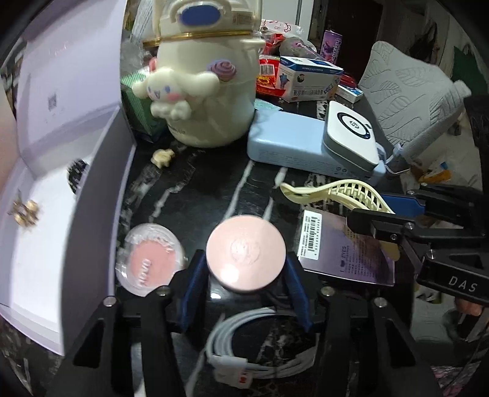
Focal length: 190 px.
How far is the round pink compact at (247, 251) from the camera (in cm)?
11.7
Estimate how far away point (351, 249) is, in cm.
12.1
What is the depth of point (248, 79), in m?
0.13
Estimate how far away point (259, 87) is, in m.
0.24
